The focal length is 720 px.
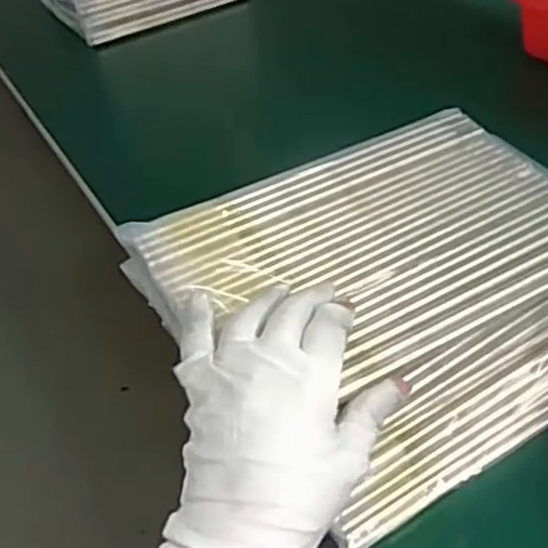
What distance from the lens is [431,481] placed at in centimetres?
41.1

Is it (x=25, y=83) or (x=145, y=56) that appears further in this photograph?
(x=25, y=83)

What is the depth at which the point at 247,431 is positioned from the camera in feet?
1.023

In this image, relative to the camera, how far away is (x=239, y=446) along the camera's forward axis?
311mm

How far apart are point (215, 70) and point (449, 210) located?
782mm

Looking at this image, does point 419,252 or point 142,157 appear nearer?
point 419,252

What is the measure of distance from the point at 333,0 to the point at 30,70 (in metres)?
0.538

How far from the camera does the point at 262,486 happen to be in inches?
11.94

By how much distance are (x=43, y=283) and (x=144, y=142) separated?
1.008 metres

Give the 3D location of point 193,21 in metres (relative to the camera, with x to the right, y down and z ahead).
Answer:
(-0.109, -0.364, 1.108)

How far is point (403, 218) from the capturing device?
44.4cm

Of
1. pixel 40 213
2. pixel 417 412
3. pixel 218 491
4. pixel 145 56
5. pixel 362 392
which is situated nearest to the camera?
pixel 218 491

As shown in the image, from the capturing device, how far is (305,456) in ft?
0.992

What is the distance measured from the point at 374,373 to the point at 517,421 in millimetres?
135

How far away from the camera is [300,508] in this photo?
30.0 centimetres

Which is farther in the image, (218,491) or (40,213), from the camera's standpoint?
(40,213)

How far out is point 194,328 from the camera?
1.208ft

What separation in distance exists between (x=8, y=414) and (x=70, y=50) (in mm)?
924

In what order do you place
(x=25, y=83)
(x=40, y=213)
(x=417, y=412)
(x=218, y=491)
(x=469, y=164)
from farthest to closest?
(x=40, y=213)
(x=25, y=83)
(x=469, y=164)
(x=417, y=412)
(x=218, y=491)

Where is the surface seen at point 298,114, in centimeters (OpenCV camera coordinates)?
(4.8, -26.3, 122.7)

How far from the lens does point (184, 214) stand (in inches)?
18.04

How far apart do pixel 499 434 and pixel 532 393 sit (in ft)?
0.107

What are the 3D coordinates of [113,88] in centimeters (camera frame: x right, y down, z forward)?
(-22.0, -26.2, 110.1)
